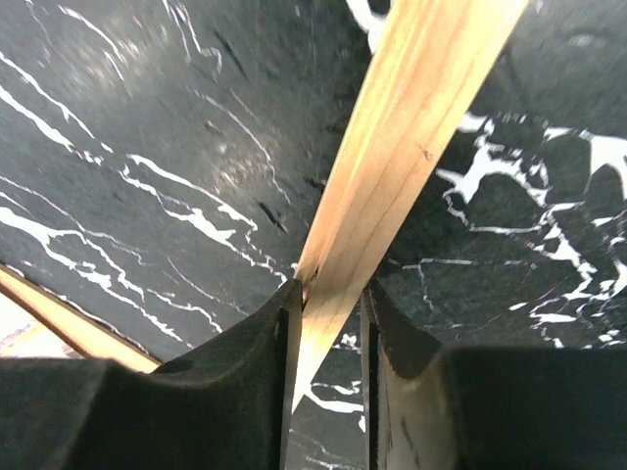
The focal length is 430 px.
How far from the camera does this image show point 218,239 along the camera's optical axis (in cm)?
15.4

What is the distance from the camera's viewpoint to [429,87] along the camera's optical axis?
9.2 centimetres

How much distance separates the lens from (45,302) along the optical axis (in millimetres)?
199

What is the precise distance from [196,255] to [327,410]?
13.3 cm

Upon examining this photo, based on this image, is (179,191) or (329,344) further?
(329,344)

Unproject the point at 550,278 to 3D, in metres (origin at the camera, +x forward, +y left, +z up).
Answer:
(0.139, -0.082, -0.015)

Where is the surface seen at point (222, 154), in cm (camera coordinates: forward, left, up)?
(12.7, 2.6, 2.4)

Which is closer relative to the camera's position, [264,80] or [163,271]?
[264,80]

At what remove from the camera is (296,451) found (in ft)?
0.985

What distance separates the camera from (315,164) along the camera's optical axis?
4.87 inches

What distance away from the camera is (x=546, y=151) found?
10.7 centimetres

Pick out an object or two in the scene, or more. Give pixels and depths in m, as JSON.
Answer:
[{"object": "wood strip", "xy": [408, 128], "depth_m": 0.099}]

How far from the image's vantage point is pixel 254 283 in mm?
168

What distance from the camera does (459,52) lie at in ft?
0.284

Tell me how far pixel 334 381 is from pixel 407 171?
0.141 metres

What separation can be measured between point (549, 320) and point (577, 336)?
17 mm

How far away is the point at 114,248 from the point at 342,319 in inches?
3.56

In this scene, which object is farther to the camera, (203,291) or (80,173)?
(203,291)
